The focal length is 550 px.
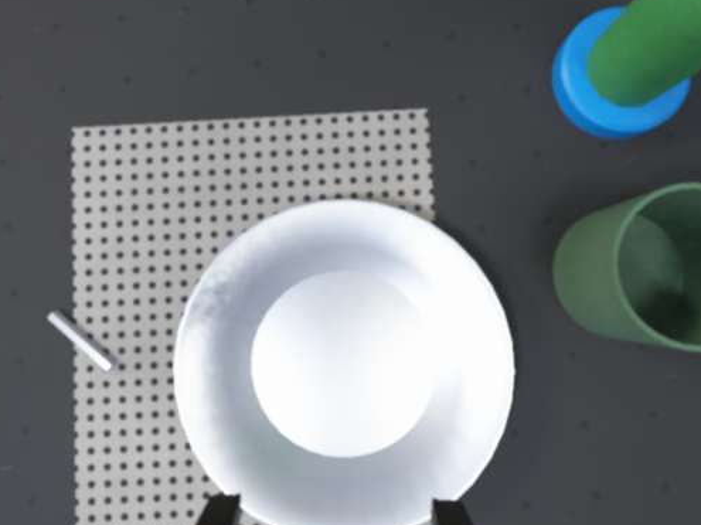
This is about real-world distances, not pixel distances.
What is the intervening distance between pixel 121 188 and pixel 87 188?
0.025m

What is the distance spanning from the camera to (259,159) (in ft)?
1.291

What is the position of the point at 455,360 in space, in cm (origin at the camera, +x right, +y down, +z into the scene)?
(7.1, 6.7, 37.5)

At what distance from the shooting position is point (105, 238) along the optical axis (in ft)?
1.281

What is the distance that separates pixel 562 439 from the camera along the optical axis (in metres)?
0.380

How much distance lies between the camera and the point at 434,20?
1.312 ft

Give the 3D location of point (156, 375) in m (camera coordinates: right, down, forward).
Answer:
(-0.136, 0.079, 0.384)

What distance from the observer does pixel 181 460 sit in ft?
1.249

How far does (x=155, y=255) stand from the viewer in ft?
1.278

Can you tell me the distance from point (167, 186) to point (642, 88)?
0.322m

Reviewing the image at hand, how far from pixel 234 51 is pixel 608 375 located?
0.353 m

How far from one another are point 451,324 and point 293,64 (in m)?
0.219

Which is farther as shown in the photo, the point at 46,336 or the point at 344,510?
the point at 46,336

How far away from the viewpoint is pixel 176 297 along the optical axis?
38.8cm

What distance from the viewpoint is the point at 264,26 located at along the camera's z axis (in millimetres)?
400
